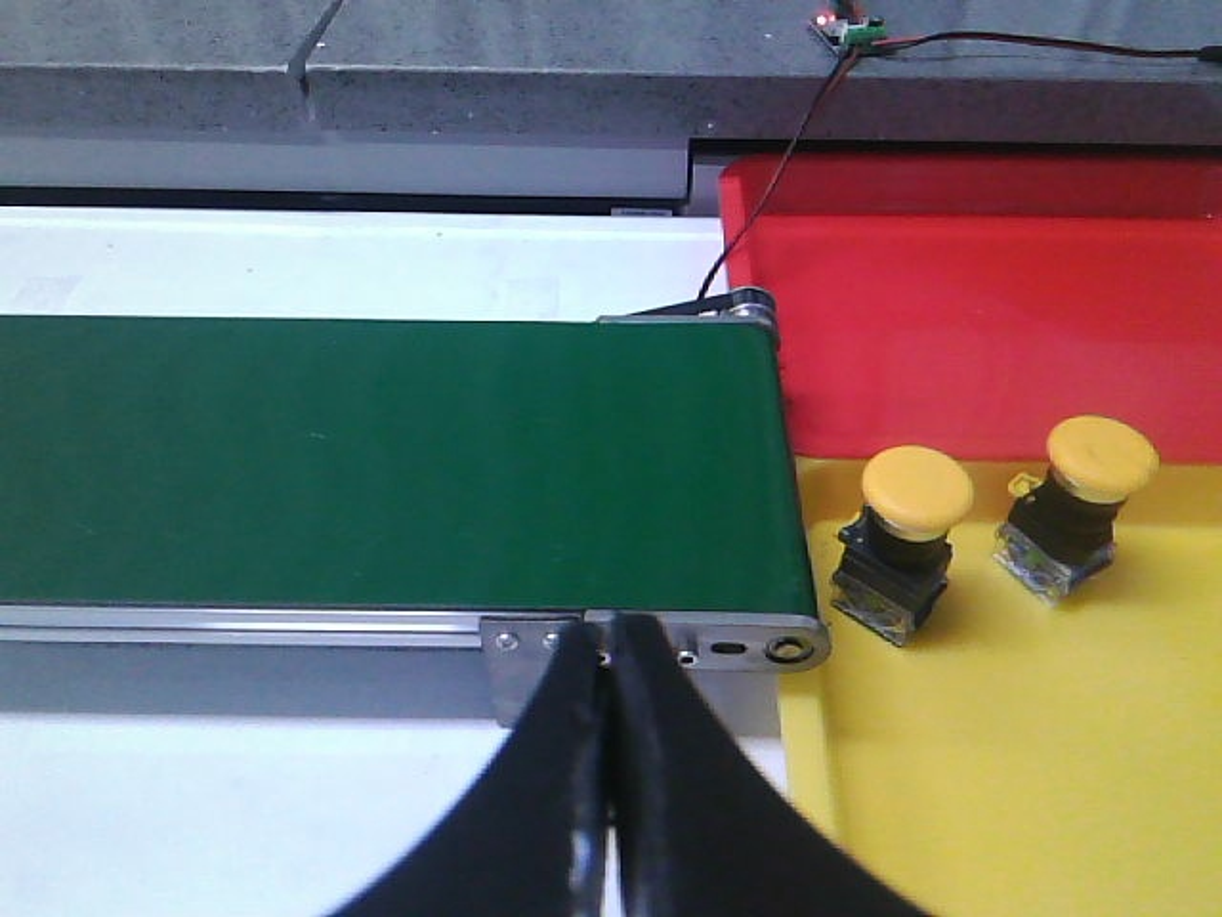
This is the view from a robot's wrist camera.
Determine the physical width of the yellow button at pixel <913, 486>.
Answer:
0.036m
